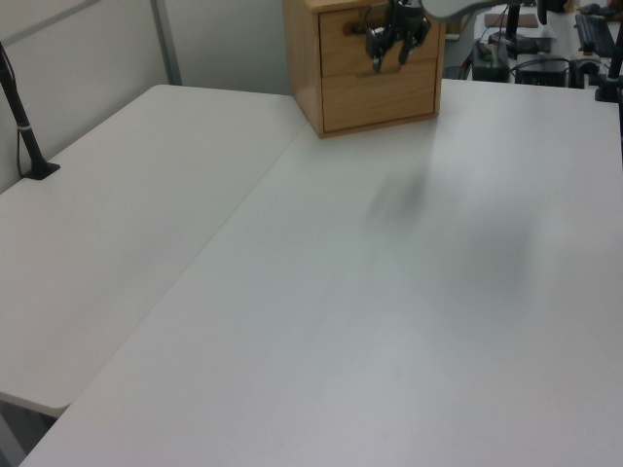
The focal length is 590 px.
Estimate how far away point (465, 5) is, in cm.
96.5
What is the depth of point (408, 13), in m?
1.134
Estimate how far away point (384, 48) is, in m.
1.222
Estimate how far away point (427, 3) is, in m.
0.987
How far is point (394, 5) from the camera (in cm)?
113.6
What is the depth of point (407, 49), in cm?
126.4
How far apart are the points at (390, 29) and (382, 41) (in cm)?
4.5
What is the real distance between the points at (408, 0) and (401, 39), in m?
0.124
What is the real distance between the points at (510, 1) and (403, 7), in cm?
25.2
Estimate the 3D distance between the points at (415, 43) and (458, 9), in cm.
28.9
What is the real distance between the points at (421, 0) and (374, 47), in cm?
21.0
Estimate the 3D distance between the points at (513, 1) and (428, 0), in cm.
13.4
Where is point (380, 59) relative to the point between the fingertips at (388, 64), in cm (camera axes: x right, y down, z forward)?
-2.4, 0.2, -4.4
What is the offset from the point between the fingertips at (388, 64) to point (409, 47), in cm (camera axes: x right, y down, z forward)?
3.8, -2.6, -3.8
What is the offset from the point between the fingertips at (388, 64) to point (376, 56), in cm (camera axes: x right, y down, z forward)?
-3.4, 0.1, -6.1
